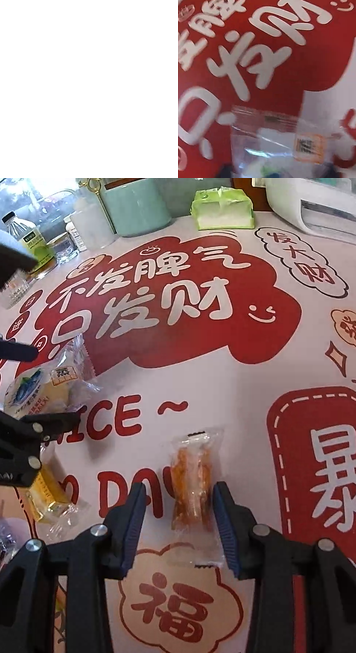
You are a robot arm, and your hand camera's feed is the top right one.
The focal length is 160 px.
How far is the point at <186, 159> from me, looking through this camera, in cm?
Approximately 13.3 centimeters.
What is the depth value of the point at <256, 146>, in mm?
Its depth is about 90 millimeters.
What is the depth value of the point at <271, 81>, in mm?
Approximately 140 millimeters.
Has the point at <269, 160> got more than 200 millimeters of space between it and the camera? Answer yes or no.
no
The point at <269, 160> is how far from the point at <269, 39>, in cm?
My estimate is 11.5 centimeters.
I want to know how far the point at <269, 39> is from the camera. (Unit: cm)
Depth: 15.7 centimeters.
